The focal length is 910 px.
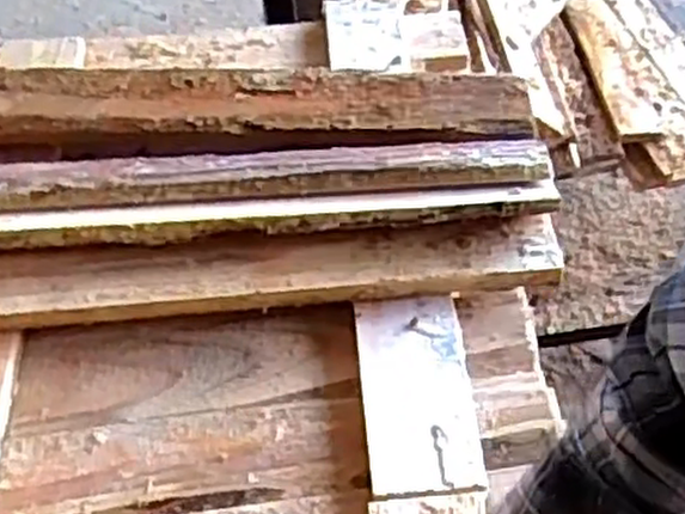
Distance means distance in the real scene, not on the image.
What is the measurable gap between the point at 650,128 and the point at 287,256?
0.924 metres

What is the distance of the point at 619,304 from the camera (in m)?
1.335

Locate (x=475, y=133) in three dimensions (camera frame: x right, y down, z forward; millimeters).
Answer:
(109, -101, 735)

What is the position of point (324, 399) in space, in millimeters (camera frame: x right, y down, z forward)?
(-12, 99, 641)

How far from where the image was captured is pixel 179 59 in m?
0.915

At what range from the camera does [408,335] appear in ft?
2.131

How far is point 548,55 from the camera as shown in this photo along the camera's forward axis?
148.9 centimetres

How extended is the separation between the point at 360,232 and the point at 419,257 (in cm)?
4.7

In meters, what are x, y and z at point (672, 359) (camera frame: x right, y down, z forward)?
(0.129, 0.040, 0.348)

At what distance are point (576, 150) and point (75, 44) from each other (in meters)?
0.767

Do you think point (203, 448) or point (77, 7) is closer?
point (203, 448)

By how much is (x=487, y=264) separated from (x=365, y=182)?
10.9cm

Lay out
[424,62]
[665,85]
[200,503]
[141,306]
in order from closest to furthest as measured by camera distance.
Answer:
[200,503] → [141,306] → [424,62] → [665,85]

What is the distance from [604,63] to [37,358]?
1.118 meters

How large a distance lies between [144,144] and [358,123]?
178 millimetres

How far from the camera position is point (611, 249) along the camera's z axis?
1.558 m

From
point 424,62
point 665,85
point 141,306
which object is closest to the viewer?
point 141,306

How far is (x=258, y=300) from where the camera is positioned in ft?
2.159

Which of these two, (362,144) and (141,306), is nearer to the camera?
(141,306)

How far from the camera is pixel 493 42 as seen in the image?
4.059 ft

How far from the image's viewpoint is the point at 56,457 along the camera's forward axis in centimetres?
62.4

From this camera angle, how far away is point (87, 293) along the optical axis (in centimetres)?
66.0

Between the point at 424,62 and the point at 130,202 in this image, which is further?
the point at 424,62
